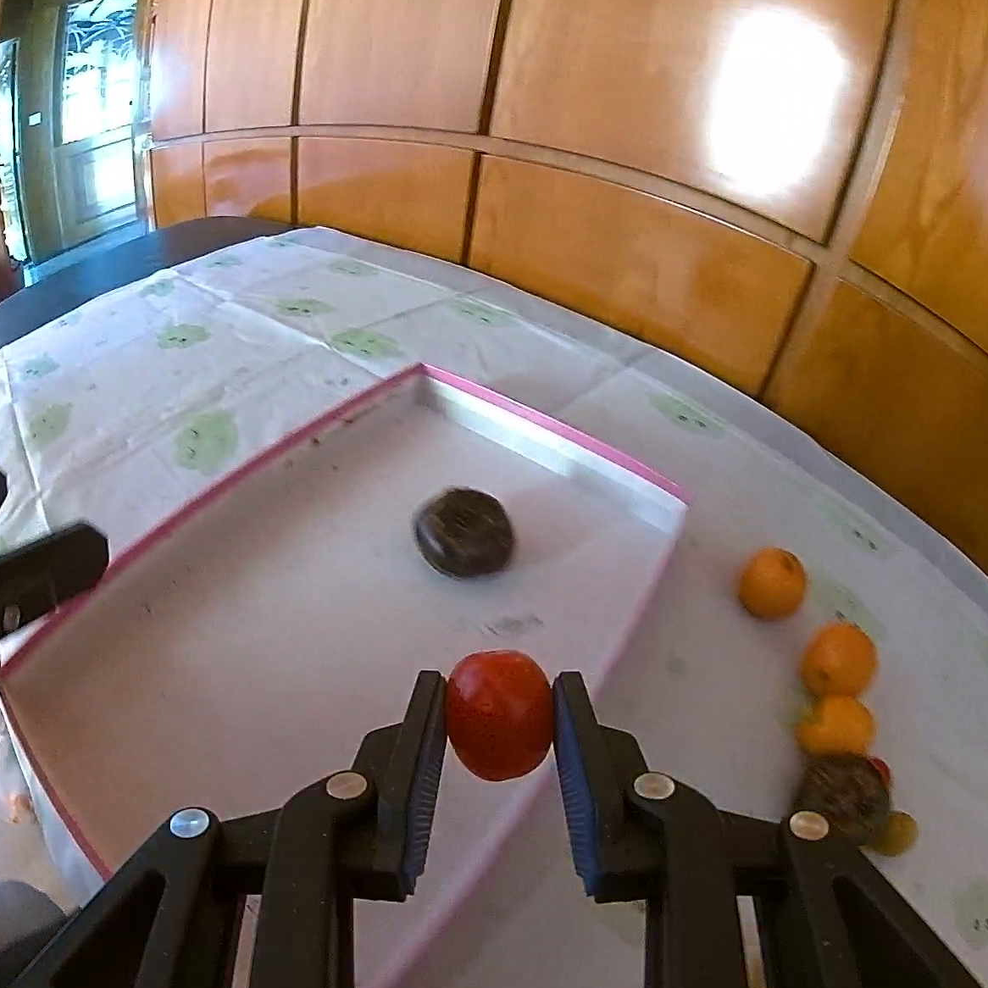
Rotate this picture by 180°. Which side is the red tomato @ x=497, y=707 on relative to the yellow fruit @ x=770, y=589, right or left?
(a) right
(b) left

(a)

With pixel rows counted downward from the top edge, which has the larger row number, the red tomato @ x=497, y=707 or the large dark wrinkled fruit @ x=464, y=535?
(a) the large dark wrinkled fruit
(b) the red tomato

(b)

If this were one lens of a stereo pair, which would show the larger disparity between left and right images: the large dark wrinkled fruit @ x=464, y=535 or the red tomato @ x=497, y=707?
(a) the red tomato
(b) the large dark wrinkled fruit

(a)

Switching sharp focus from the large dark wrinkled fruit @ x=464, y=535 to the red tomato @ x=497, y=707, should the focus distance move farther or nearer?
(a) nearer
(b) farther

(a)

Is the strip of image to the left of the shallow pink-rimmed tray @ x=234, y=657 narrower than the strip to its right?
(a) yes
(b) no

(a)

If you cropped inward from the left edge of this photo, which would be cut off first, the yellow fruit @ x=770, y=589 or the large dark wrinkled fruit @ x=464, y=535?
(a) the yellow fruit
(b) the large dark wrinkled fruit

(b)

